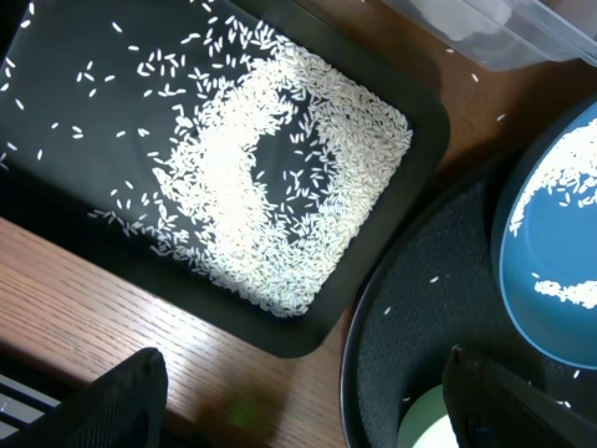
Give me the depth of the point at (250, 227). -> 27.9 centimeters
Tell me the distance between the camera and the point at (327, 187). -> 27.7 centimeters
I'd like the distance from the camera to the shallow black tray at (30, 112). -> 26.0 centimeters
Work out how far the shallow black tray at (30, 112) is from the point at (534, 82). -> 33.7 centimeters
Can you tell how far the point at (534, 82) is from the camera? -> 27.7 centimeters
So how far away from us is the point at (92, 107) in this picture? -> 26.0 centimeters
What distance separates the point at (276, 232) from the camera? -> 28.0 centimeters
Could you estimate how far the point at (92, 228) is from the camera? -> 27.2 centimeters
